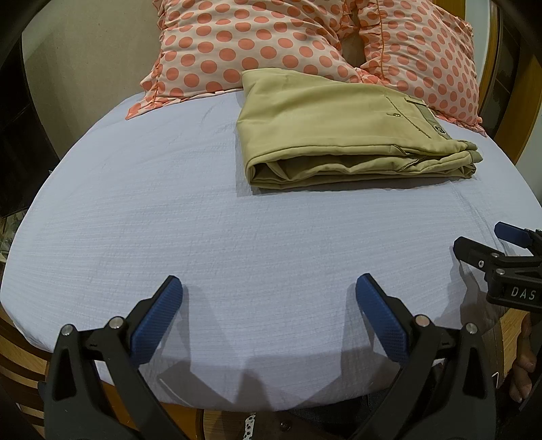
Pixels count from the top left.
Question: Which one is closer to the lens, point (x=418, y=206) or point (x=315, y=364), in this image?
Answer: point (x=315, y=364)

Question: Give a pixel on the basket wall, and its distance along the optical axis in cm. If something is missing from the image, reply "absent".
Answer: absent

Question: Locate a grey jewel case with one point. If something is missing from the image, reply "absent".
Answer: absent

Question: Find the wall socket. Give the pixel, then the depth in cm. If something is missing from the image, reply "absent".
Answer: absent

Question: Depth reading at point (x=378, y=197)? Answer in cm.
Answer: ~16.7 cm

